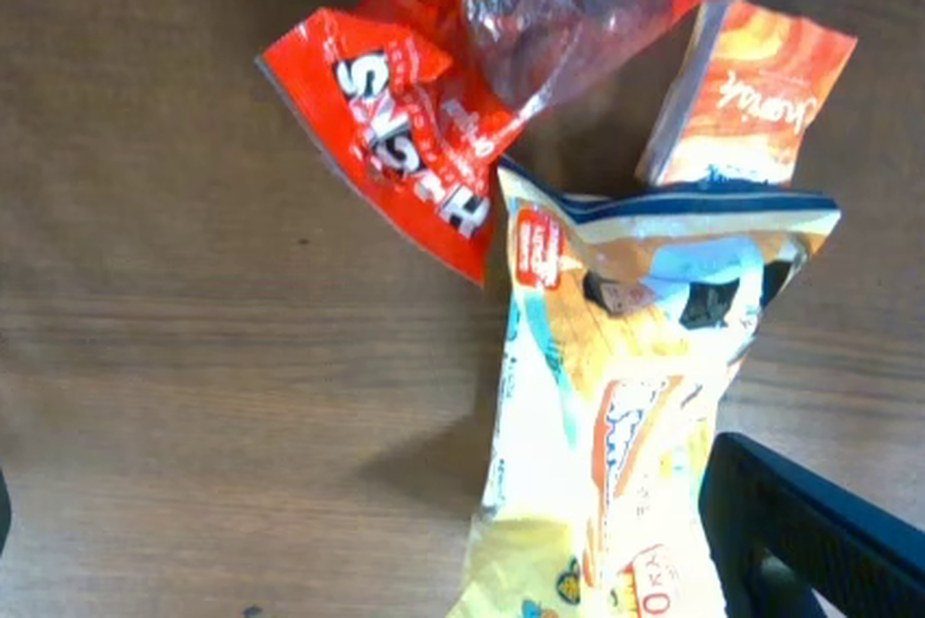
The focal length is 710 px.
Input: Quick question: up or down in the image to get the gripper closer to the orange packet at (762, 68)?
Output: up
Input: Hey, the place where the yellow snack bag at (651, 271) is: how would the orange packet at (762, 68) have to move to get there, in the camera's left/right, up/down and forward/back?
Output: left: 0.045 meters, then down: 0.073 meters, then back: 0.009 meters
